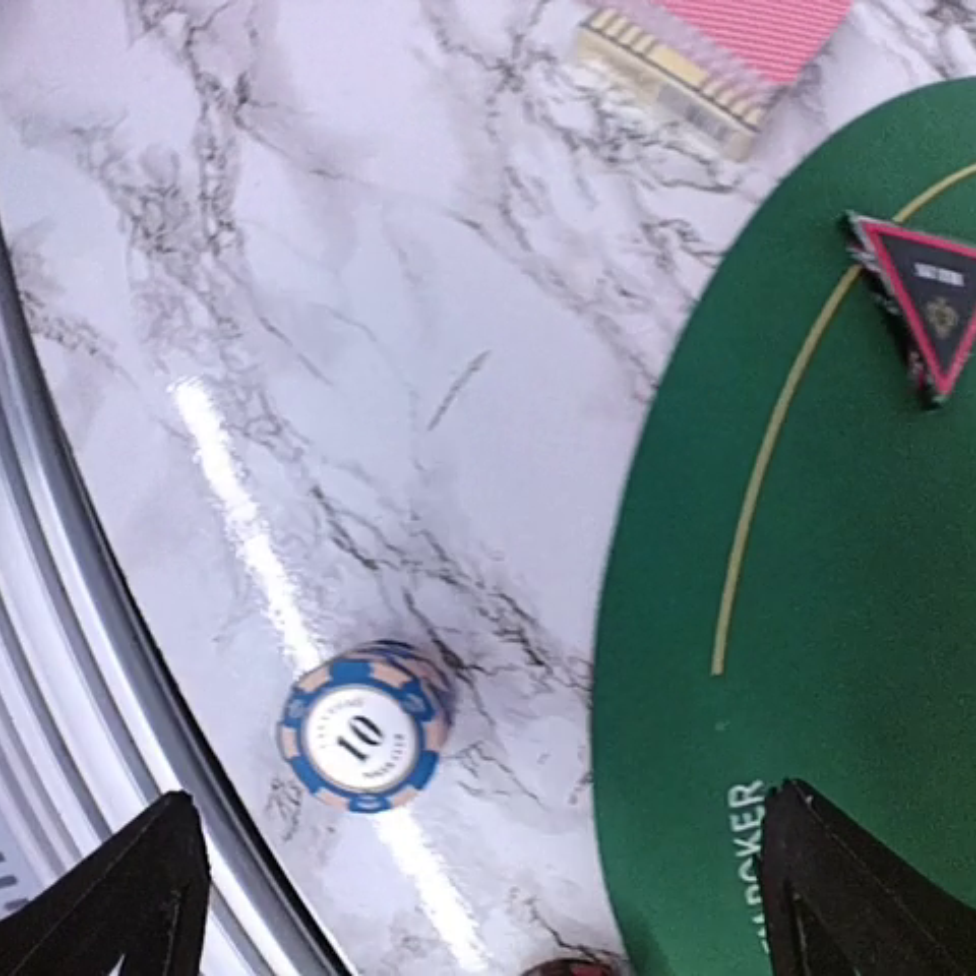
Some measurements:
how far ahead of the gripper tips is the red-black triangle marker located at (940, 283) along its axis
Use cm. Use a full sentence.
Measured along the approach axis, the fingertips are short of the red-black triangle marker located at (940, 283) by 13.3 centimetres.
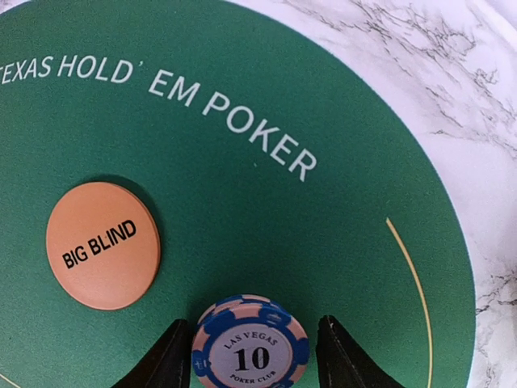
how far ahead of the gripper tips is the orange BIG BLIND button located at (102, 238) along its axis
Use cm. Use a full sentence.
Measured along the approach axis, the fingertips are short of the orange BIG BLIND button located at (102, 238) by 1.4 centimetres.
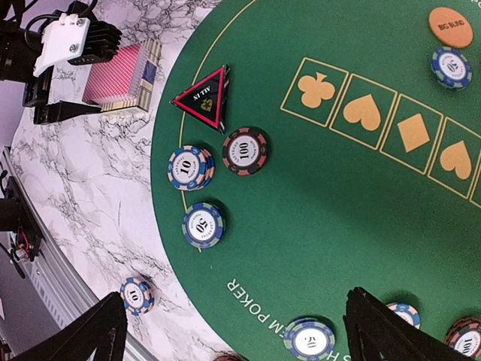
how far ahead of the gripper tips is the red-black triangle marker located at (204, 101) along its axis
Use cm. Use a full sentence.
Measured along the approach axis, the fingertips are short of the red-black triangle marker located at (204, 101) by 17.8 centimetres.
